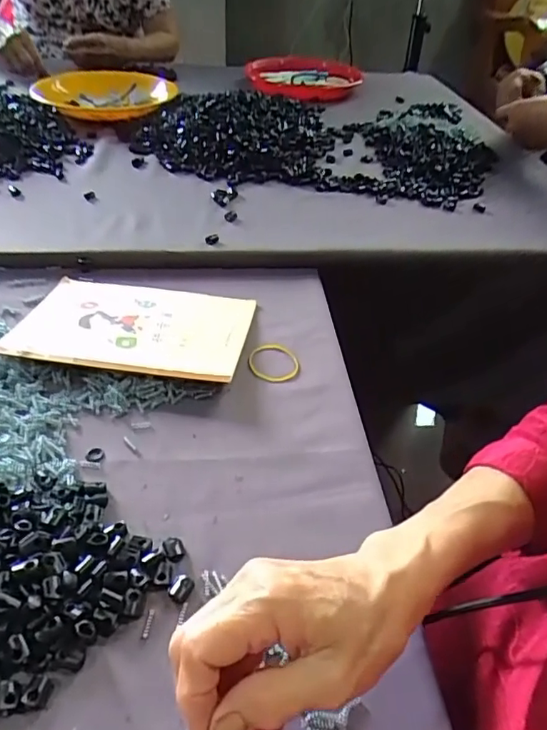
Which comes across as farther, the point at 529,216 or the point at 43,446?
the point at 529,216

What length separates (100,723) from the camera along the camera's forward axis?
27.9 centimetres

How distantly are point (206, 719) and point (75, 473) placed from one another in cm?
21.5

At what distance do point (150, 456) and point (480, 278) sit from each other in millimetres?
456

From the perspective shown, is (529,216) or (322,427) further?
(529,216)

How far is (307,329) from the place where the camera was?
0.55 meters

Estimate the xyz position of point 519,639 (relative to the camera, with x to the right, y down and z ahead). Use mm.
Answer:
(158, 177, 349)

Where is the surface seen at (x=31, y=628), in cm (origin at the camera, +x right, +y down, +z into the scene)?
(-13.5, 14.7, 30.3)

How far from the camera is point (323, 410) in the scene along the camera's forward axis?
462 millimetres

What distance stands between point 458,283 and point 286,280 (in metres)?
0.21

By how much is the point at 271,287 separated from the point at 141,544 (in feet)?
1.11

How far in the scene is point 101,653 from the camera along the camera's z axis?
0.31 m

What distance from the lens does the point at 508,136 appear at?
2.884 feet

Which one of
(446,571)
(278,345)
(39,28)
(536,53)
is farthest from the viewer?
(536,53)

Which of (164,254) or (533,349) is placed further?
(533,349)

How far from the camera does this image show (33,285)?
1.914 ft

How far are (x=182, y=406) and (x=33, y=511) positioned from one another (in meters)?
0.14

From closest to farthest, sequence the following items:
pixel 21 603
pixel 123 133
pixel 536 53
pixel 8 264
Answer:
pixel 21 603, pixel 8 264, pixel 123 133, pixel 536 53

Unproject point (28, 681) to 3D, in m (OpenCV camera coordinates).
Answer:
(-0.132, 0.170, 0.292)

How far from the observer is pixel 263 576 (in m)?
0.24

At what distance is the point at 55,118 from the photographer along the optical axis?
91.2 cm

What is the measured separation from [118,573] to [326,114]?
0.97 m

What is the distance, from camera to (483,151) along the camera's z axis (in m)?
0.88
